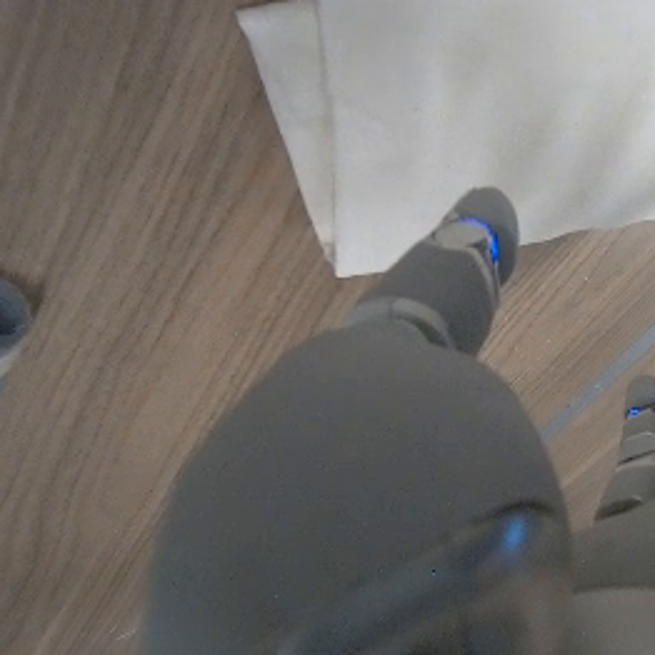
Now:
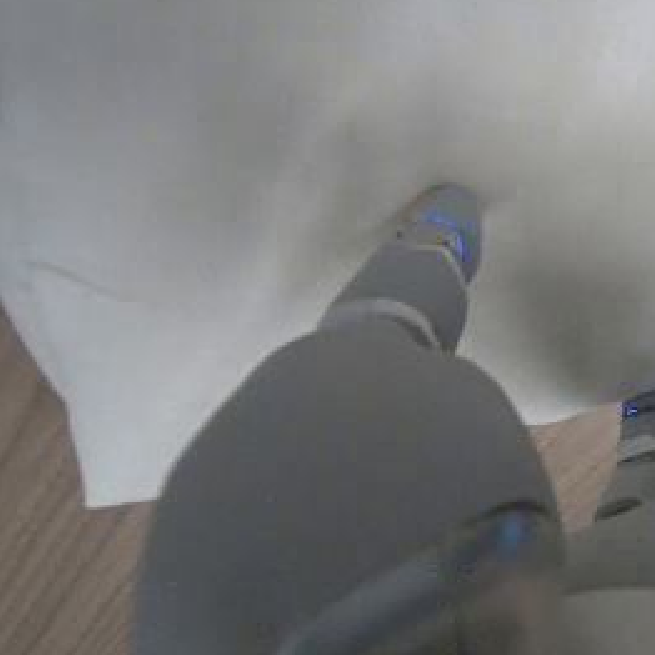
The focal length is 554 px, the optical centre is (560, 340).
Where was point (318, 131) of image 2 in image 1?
[484, 2]
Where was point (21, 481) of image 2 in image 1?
[272, 276]
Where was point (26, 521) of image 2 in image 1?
[271, 308]
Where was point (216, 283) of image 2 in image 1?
[417, 115]
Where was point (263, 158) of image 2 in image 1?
[452, 24]
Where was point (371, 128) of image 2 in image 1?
out of view
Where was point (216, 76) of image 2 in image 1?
out of view
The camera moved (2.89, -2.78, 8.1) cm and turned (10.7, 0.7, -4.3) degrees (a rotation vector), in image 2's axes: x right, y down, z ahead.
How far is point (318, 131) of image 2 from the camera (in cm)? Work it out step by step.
Same point in image 1: (484, 2)
Lens distortion: small, but non-square pixels can throw off triangulation
Depth ≈ 11.3 cm
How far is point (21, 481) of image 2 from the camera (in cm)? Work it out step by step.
Same point in image 1: (272, 276)
Lens distortion: small, but non-square pixels can throw off triangulation
Depth ≈ 16.2 cm
